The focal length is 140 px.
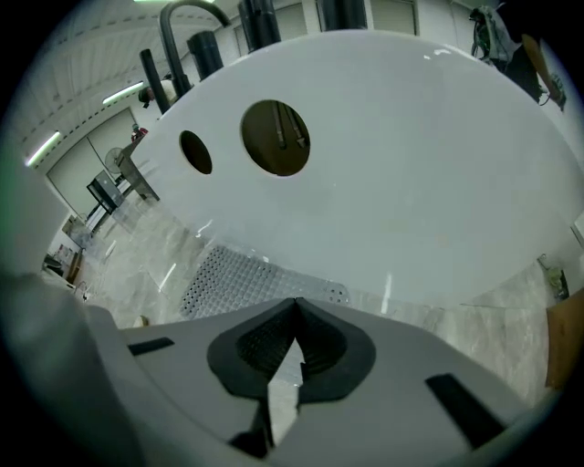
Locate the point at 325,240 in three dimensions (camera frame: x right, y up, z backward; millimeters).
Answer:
(65, -18, -290)

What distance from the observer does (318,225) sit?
0.26 meters

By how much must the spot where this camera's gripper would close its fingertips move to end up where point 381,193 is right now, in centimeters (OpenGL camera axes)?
(11.9, 10.2, -5.1)

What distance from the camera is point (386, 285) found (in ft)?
1.10

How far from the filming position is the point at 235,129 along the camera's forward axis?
16.3cm

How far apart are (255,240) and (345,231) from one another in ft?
0.98

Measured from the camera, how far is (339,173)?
0.534 feet

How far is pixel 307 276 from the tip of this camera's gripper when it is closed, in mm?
423

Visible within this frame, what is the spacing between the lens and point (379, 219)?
0.622 ft

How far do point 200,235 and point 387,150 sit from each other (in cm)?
91.2

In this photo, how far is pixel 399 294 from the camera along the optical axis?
351 millimetres

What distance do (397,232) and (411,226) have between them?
24mm

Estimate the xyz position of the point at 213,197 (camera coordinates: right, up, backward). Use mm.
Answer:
(-223, 94, -338)

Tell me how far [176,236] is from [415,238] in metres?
1.16

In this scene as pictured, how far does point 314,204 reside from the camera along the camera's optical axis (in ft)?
0.73

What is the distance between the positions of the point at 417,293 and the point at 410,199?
34.3cm

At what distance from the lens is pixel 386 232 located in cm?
20.1

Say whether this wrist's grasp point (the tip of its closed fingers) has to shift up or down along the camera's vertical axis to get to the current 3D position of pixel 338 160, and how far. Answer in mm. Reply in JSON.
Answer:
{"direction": "up", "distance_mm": 138}

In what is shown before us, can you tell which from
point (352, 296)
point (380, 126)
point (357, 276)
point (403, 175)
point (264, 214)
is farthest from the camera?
point (352, 296)

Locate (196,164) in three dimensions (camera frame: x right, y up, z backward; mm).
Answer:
(-223, 153, -256)

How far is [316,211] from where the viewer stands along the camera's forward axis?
0.23m

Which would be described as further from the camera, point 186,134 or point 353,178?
point 186,134

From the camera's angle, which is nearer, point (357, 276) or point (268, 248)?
point (357, 276)

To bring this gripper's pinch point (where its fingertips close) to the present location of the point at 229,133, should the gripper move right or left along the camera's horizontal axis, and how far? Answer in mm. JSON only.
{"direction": "left", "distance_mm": 92}

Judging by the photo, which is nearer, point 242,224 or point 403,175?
point 403,175

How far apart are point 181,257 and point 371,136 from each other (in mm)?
941

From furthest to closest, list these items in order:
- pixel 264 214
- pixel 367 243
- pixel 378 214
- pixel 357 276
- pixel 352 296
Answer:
pixel 352 296 > pixel 357 276 > pixel 264 214 > pixel 367 243 > pixel 378 214
